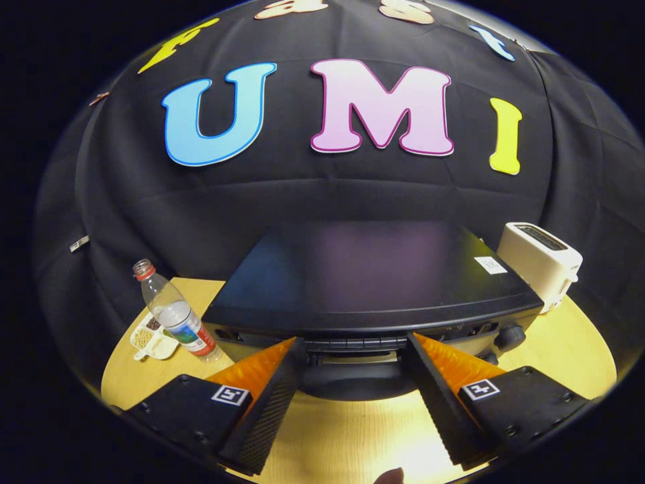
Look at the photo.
How far into the scene is the surface at column 329, row 320, counting from the camera? Give it in m. Format: JSON Answer: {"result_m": 0.155}
Work out how far the bottle at pixel column 177, row 312 is from the camera's viewpoint. Give it in m. Format: JSON Answer: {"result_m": 0.238}
Which of the toaster oven at pixel column 365, row 282 and the surface at column 314, row 223 is at the greater distance from the camera? Format: JSON Answer: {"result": "surface at column 314, row 223"}
distance from the bottle at pixel column 177, row 312 to the surface at column 319, row 356? Give it in m. Format: JSON Answer: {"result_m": 0.218}
Compare the depth of the surface at column 177, row 310 and the surface at column 286, row 149. Which is farther? Format: JSON Answer: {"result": "surface at column 286, row 149"}
What's the camera depth reading for the surface at column 369, row 186? Give it in m. Format: JSON Answer: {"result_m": 0.498}
What depth would a depth sensor at the camera report for the surface at column 319, row 356? Give it in m. Format: JSON Answer: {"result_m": 0.148}
How much distance separates the camera from the surface at column 369, row 241? Give it in m. Format: JSON Answer: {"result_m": 0.270}
